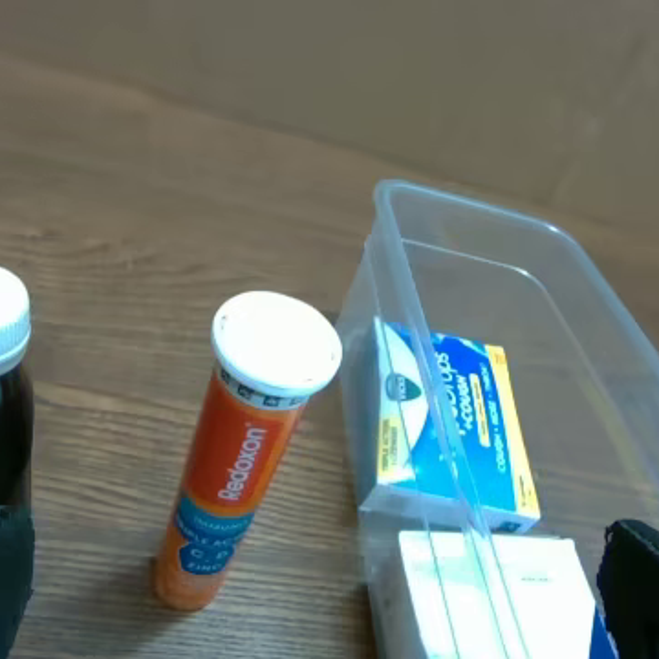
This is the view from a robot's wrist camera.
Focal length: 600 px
<question>Teleop check: in the wrist view, should I jog up or down to line up with the orange tube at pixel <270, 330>, and how far?</question>
<answer>up 0.6 centimetres</answer>
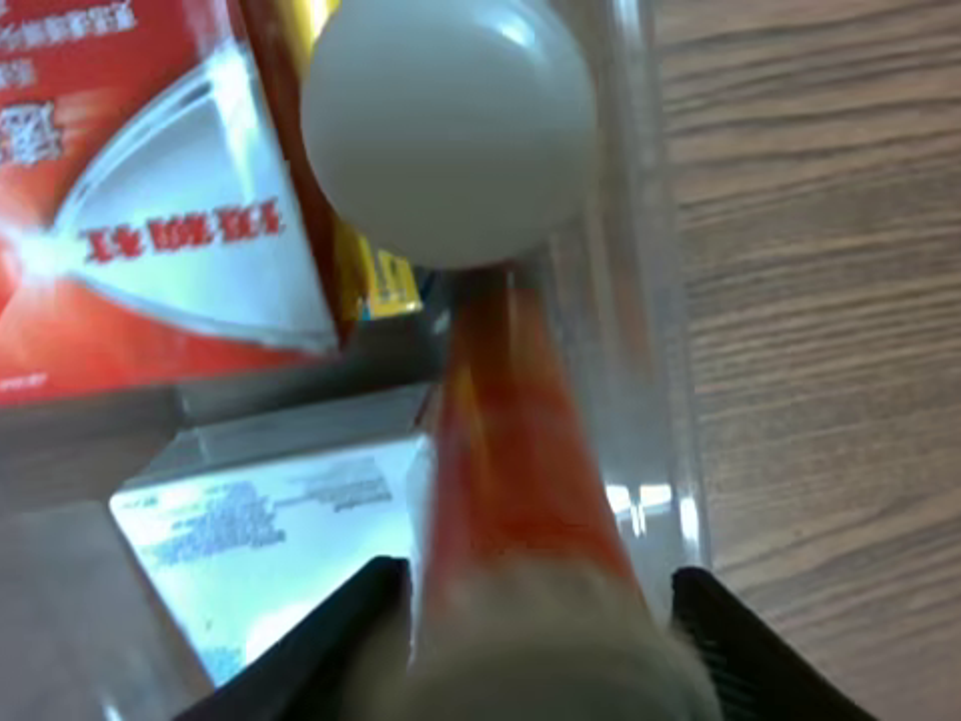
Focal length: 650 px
<question>Teleop check: in the wrist view, should I jog up or down to line up with the container at pixel <35, 627>, and how far?</question>
<answer>down 10.2 centimetres</answer>
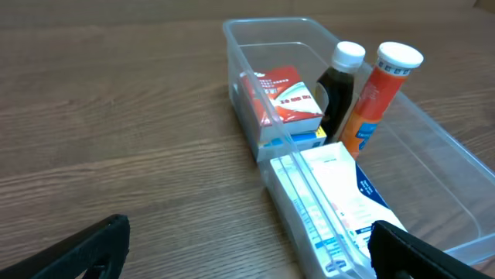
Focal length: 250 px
<question>Teleop check: in the wrist view, should I jog up or down to line up with the dark bottle, and how far?</question>
<answer>up 0.3 centimetres</answer>
